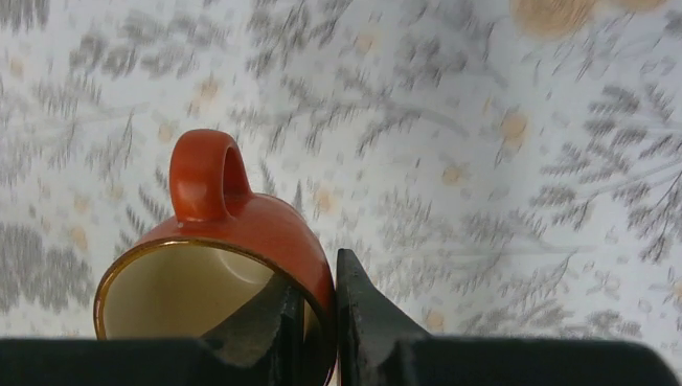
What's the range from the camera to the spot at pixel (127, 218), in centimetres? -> 30.5 centimetres
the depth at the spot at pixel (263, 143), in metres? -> 0.275 metres
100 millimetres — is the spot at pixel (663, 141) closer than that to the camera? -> no
